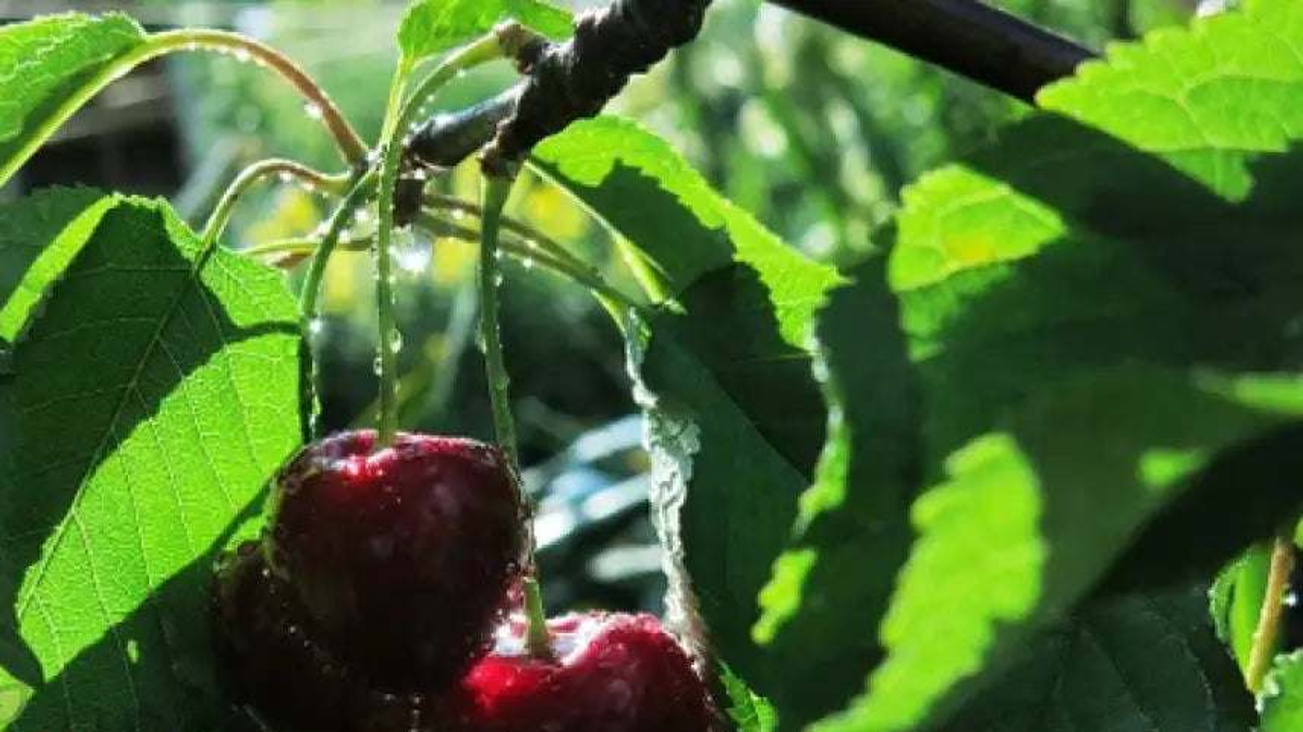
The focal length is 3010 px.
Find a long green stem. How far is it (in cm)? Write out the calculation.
Position in the image: (501, 378)
Edges: (487, 177), (538, 656)
Apparent size = √((538 - 487)² + (656 - 177)²) = 482 px
Actual size ≈ 4.2 cm
Depth = focal length × actual size / apparent size = 3010 × 4.2 / 482 = 26.2 cm
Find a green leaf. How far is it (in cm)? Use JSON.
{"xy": [92, 541], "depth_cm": 26.4}
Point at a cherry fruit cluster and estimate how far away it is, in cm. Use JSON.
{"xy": [457, 650], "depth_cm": 25.3}
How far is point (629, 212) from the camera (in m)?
0.279
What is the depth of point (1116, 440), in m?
0.166
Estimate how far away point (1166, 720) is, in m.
0.239
